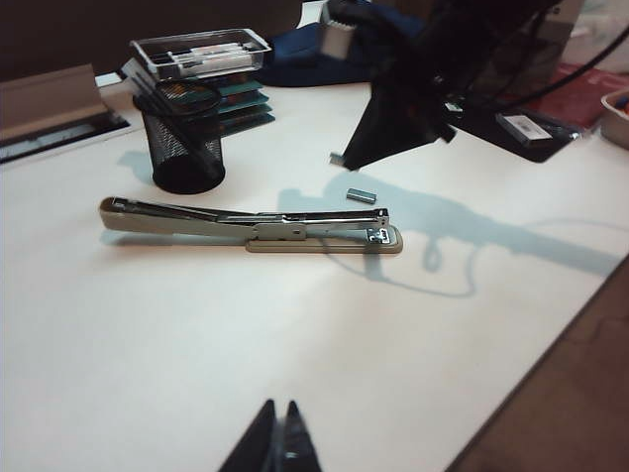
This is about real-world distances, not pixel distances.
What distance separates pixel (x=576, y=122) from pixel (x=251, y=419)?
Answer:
65 centimeters
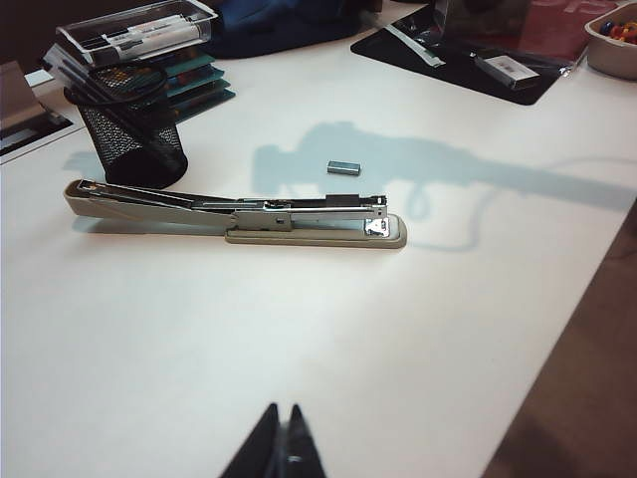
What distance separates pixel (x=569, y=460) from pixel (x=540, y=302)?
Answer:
81 centimeters
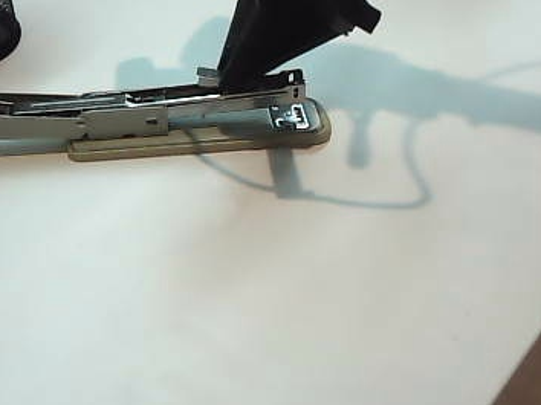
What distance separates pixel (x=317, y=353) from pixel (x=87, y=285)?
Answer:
12 centimeters
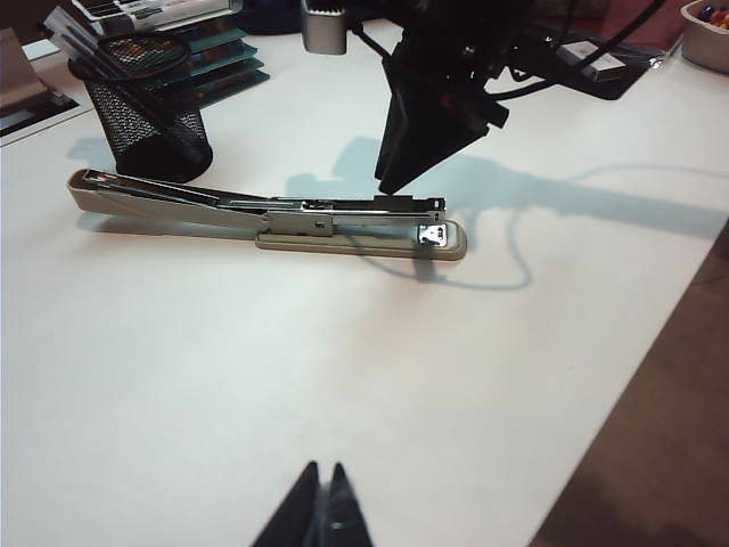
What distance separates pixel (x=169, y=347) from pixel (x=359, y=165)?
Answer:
23 centimeters
